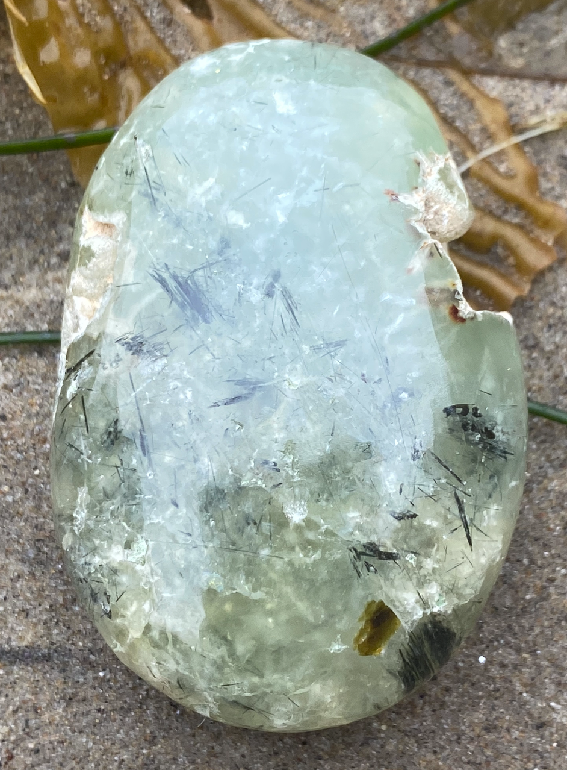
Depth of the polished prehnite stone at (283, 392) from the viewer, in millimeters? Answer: 90 mm
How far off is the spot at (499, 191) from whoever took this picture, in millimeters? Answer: 119 mm
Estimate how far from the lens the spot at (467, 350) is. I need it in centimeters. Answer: 9.4 cm
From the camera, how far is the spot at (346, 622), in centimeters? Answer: 9.3 cm
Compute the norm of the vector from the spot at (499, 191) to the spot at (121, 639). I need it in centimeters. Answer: 7.3 cm
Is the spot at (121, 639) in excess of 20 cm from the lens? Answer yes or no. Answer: no
